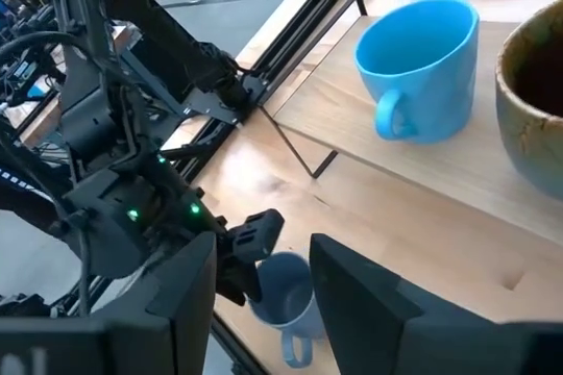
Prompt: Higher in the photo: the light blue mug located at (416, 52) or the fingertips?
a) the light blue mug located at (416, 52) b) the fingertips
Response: a

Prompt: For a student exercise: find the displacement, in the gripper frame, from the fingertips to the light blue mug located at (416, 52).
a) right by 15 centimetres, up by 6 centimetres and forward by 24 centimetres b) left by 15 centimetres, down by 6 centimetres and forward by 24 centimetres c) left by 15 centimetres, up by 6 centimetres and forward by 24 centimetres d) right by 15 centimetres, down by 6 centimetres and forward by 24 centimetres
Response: a

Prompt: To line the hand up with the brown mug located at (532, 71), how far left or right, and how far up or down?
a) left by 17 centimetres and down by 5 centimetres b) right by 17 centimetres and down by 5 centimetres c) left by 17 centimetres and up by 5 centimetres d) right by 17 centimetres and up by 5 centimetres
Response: d

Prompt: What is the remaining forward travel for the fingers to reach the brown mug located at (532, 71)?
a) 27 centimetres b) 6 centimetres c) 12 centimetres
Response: c

